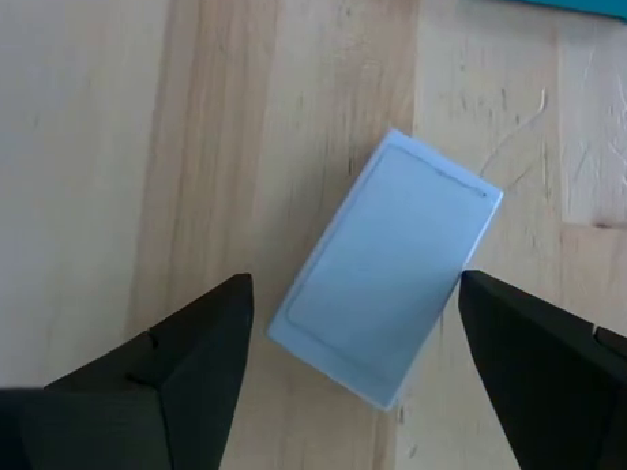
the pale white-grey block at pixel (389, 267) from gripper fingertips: 0.3 in
